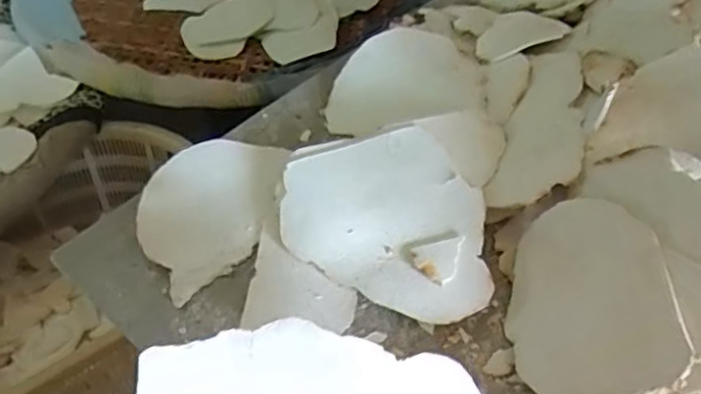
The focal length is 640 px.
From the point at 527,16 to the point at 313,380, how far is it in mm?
458

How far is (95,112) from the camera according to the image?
1054mm

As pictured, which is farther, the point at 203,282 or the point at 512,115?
the point at 512,115

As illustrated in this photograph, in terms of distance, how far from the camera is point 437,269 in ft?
1.46

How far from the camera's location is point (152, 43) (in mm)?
1184

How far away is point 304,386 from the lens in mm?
314

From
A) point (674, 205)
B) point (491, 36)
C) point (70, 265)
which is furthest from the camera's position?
point (491, 36)

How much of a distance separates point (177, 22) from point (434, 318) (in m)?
0.96

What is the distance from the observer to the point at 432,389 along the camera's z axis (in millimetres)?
318

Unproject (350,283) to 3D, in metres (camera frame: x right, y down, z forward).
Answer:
(0.000, 0.063, 0.461)

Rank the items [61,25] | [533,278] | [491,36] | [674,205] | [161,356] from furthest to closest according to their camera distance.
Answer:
[61,25]
[491,36]
[533,278]
[674,205]
[161,356]

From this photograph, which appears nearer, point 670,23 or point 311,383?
point 311,383

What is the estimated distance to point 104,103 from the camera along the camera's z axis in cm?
106.1

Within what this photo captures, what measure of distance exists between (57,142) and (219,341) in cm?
85.2

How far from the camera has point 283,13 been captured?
1.17 metres

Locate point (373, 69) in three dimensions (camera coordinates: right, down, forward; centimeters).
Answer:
(2.2, -12.2, 61.0)

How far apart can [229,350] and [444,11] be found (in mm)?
500

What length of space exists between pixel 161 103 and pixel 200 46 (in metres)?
0.16

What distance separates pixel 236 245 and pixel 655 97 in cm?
33.2

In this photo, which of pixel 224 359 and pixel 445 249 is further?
pixel 445 249

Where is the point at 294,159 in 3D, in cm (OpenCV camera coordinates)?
(-4.6, -3.1, 51.9)

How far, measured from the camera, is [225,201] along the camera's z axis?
0.52m

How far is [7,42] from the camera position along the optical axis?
1.19 metres
